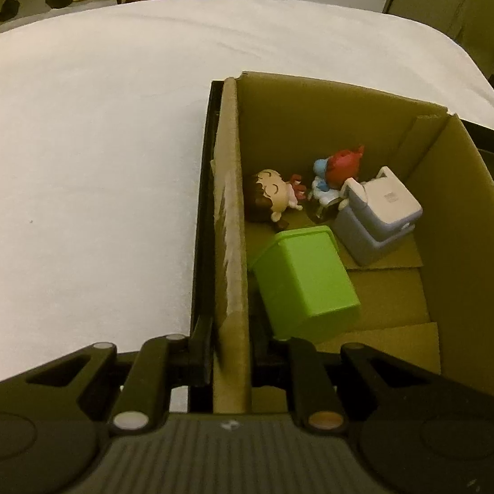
If the photo were mistakenly rotated 180 degrees and then flipped top-to-bottom, which side of centre would the cardboard box located at <470, 257> be on, left or right? Left
For a narrow frame that holds only half the photo, left or right, which half should go in so the part of the cardboard box located at <470, 257> is excluded? Left
In a 1x2 grid whose cells are indexed by increasing x, which cell contains the grey-white cube toy, column 0 or column 1? Column 1
Moving the grey-white cube toy away from the photo's centre by pulling: which side is the puller on, left or right? Right
